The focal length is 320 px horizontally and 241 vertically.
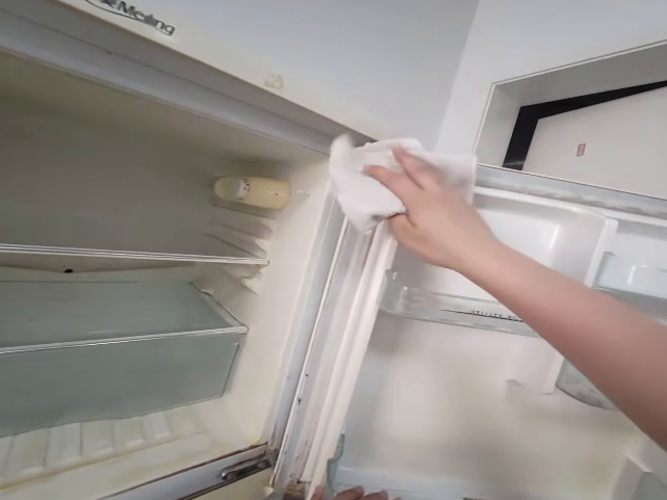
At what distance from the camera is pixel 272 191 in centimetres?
49.1

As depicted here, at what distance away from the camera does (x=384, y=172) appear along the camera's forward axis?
275 mm

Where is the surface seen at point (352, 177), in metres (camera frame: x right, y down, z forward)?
(0.018, -0.085, 0.286)

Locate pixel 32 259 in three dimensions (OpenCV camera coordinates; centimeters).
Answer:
(-55.4, 2.3, 68.8)

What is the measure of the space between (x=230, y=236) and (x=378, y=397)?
1.450ft

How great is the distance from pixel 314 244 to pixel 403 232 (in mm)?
194

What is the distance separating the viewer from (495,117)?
4.055 ft

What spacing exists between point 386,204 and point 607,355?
0.636 ft

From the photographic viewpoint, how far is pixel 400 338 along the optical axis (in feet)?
1.281

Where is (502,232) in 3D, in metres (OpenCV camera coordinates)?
(0.194, -0.026, 0.349)

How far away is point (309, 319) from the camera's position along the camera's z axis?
43.8 cm

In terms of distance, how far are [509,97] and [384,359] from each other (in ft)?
4.753

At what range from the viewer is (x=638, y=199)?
329 millimetres

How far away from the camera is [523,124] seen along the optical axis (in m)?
1.302

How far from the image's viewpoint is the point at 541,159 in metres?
1.301

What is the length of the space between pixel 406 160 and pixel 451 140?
1189mm

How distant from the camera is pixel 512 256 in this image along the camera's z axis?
0.718 feet
